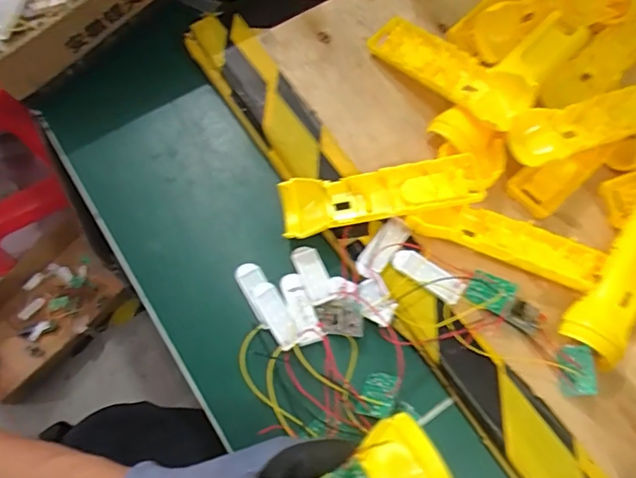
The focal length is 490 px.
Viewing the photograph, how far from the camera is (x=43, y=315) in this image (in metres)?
1.10

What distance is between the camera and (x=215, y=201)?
434 millimetres

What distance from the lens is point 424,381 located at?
0.38 m

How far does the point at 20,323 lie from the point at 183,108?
2.880 feet

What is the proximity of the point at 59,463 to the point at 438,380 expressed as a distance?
270 mm

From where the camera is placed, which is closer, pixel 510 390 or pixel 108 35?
pixel 510 390

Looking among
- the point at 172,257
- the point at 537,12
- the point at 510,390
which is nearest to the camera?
the point at 510,390

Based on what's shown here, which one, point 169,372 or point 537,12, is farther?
point 169,372

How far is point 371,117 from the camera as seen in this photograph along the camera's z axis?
465 mm

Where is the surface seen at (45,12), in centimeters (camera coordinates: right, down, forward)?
(-25.5, -21.2, 46.3)

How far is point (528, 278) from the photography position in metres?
0.40

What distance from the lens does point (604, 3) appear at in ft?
1.57

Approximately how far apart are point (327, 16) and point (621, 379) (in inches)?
16.35

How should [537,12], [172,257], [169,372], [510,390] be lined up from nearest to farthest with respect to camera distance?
1. [510,390]
2. [172,257]
3. [537,12]
4. [169,372]

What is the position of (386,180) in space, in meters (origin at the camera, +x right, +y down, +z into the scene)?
(0.057, -0.049, 0.411)

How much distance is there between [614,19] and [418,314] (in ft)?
1.17

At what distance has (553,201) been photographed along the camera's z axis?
0.42 m

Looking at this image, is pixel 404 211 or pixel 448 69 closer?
pixel 404 211

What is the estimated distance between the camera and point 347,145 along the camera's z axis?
455mm

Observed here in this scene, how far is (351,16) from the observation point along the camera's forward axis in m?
0.50

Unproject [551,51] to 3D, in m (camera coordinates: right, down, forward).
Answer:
(0.208, -0.167, 0.441)

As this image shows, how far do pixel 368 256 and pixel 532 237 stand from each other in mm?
135

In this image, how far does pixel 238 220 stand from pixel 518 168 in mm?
244
